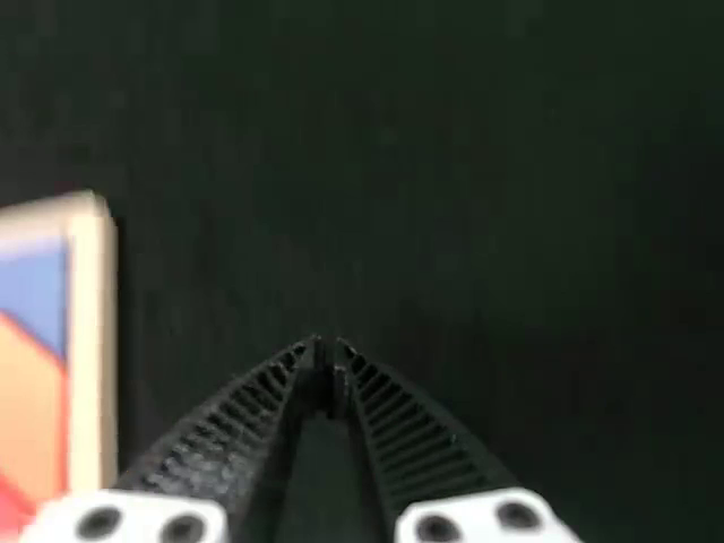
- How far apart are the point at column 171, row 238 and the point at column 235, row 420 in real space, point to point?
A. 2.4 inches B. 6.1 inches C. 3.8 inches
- C
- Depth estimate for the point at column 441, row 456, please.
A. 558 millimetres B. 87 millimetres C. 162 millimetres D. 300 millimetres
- B
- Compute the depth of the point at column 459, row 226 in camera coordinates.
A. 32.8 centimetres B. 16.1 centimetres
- B
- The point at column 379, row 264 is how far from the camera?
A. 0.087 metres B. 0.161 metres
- B
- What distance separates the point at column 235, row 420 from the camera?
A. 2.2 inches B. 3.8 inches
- B
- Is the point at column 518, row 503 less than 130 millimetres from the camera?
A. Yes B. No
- A
